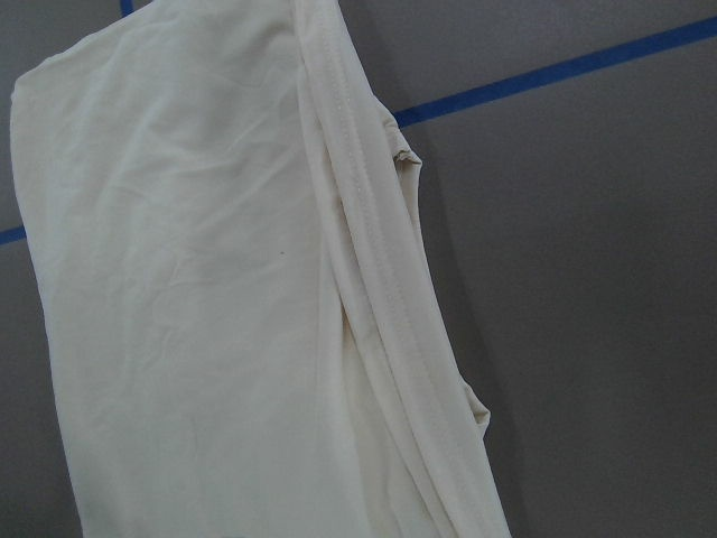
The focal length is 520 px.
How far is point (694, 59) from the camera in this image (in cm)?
26.9

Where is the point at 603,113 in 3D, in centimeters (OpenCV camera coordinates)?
(13.2, -8.3, 28.0)

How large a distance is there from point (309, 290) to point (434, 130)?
0.122 m

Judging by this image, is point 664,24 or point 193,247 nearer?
point 664,24

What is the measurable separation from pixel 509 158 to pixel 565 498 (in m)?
0.188

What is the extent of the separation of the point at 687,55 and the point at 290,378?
0.284m

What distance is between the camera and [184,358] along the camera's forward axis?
0.341 m

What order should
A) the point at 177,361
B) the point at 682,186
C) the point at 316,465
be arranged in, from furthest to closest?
the point at 177,361
the point at 316,465
the point at 682,186

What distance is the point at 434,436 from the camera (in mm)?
284

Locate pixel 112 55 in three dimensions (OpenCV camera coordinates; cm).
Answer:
(-17.3, -14.8, 36.1)

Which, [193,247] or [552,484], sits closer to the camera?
[552,484]

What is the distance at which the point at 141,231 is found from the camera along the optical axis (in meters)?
0.356

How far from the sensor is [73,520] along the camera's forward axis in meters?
0.368

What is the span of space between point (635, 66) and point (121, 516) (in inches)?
16.57

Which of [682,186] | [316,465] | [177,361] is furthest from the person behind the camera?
[177,361]

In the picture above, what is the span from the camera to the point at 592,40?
28.3 centimetres

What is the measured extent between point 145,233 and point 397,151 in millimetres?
183

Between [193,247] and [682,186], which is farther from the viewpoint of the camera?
[193,247]

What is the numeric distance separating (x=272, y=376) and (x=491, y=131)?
19.7 cm

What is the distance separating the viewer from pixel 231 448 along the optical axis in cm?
32.9

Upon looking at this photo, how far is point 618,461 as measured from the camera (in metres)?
0.272

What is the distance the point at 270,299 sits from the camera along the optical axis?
33.1 cm

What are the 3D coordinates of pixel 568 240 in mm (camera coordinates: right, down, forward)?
(114, -15, 283)
